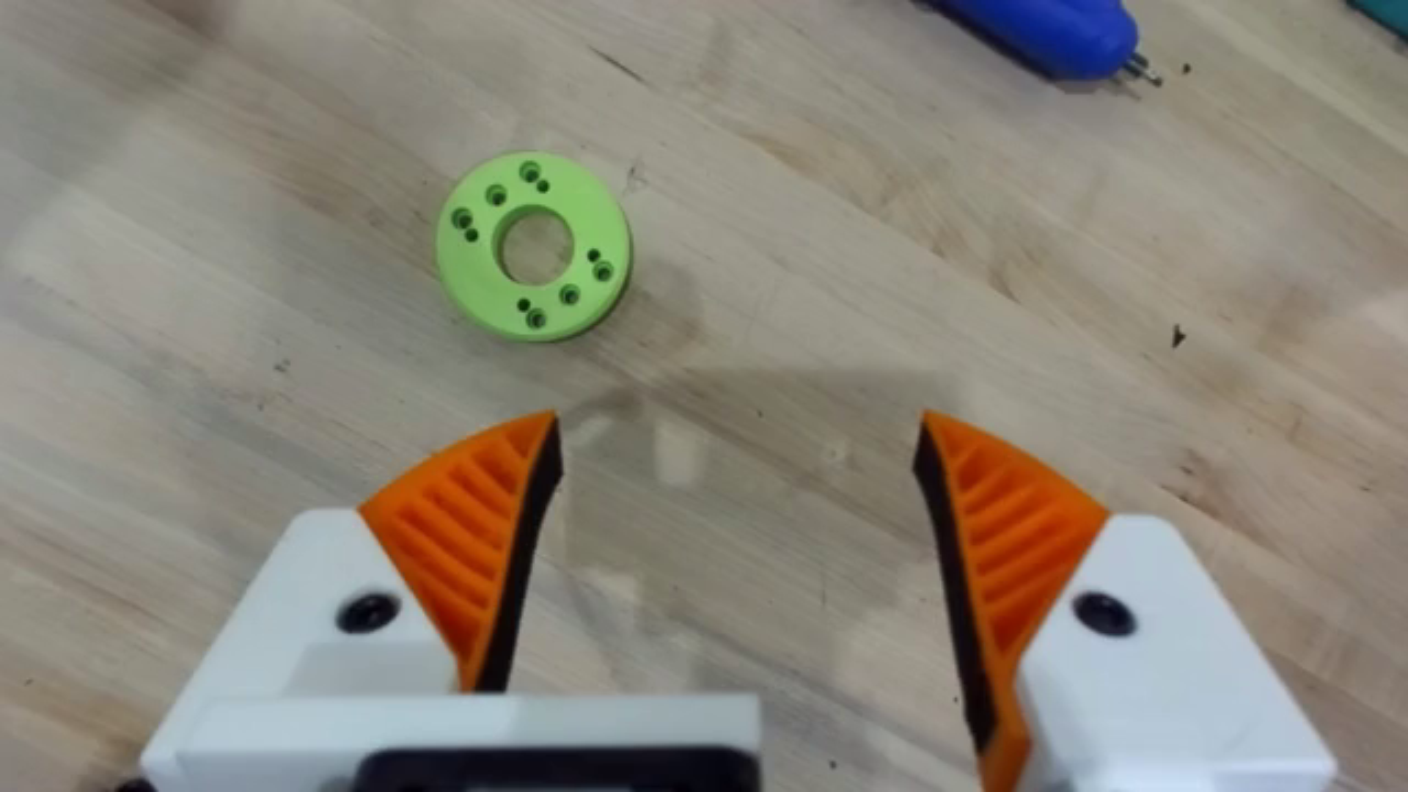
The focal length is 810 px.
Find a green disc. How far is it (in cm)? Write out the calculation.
Pixel: (524, 183)
Edges: (436, 246), (630, 246)
Size in pixels = 630 - 436 = 194 px
True size: about 8.8 cm
Distance = focal length * true size / size in pixels = 810 * 8.8 / 194 = 36.7 cm
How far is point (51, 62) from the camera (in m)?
0.370
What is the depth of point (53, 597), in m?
0.373
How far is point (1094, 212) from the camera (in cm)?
41.4
